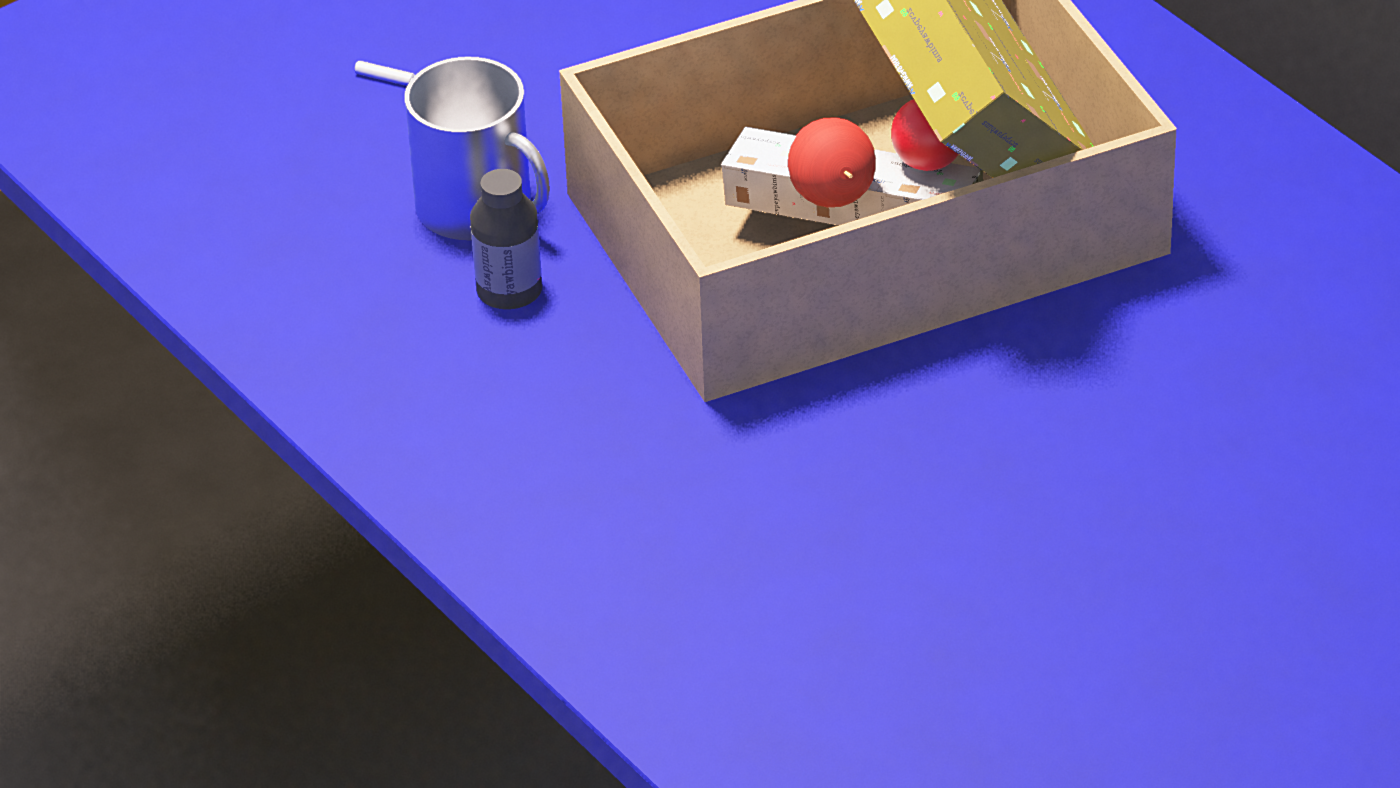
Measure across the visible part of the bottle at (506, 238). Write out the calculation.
True size ≈ 4.8 cm
Endpoints: (472, 241), (538, 236)
Size in pixels = sqrt((538 - 472)^2 + (241 - 236)^2) = 66 px
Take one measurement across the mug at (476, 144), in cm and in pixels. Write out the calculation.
True size ≈ 9.0 cm
Endpoints: (411, 163), (525, 130)
Size in pixels = sqrt((525 - 411)^2 + (163 - 130)^2) = 119 px
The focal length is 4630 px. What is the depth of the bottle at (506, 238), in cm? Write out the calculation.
Distance = focal length * true size / size in pixels = 4630 * 4.8 / 66 = 336.7 cm
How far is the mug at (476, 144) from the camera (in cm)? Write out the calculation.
Distance = focal length * true size / size in pixels = 4630 * 9.0 / 119 = 350.2 cm
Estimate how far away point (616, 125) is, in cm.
349.3
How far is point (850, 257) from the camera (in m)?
3.32
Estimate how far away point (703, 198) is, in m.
3.51
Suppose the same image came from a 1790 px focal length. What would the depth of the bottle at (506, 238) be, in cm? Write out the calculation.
Distance = focal length * true size / size in pixels = 1790 * 4.8 / 66 = 130.2 cm
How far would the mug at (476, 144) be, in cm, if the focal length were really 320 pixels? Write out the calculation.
Distance = focal length * true size / size in pixels = 320 * 9.0 / 119 = 24.2 cm
